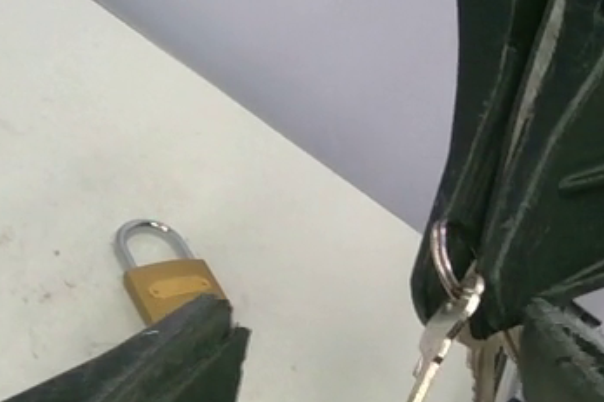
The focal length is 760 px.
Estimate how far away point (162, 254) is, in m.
0.59
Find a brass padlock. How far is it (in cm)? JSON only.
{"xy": [164, 284], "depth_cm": 54.5}
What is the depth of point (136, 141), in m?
0.67
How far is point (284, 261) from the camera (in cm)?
66.0
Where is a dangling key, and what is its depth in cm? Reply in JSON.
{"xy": [446, 328], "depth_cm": 15.0}
